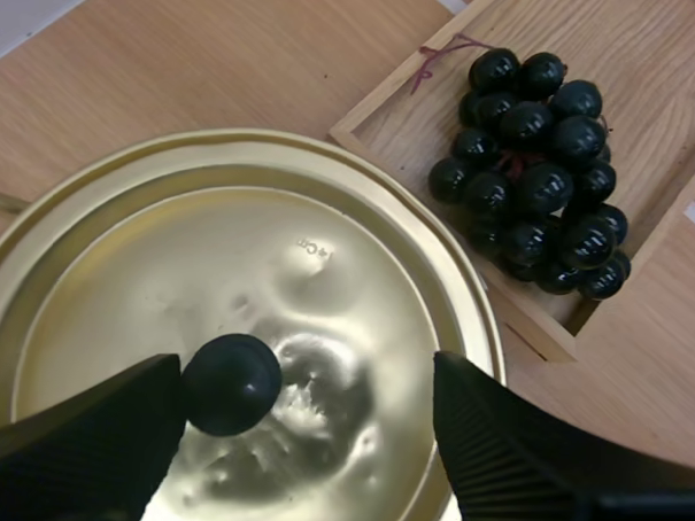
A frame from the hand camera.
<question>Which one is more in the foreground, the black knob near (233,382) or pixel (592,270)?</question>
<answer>The black knob near (233,382), I think.</answer>
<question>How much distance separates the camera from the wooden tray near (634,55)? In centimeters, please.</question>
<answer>I'd estimate 26.9 cm.</answer>
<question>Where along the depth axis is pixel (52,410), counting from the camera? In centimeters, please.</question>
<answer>Maybe 8.3 cm.</answer>
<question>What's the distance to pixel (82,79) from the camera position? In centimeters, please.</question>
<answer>Roughly 22.9 cm from the viewpoint.</answer>
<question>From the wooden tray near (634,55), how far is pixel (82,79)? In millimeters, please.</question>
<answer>Around 317 mm, point to point.</answer>
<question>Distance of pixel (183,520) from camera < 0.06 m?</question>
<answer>no</answer>
